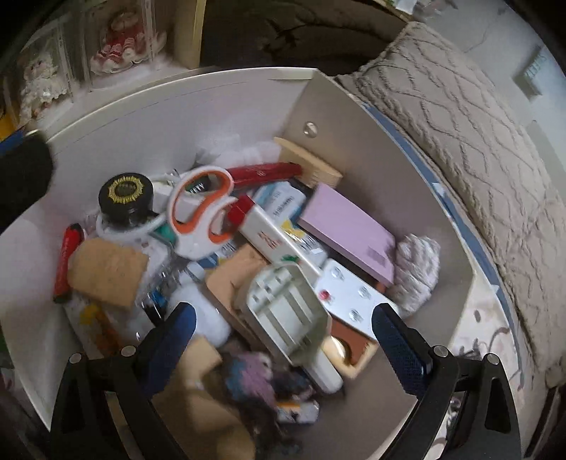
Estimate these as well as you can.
Measured from the camera, pixel <150, 220> is 0.15 m away.
The camera sees pixel <374, 159> at a depth of 0.18 m.
Seen from the camera, pixel <290, 139> lies at a depth of 0.25 m.
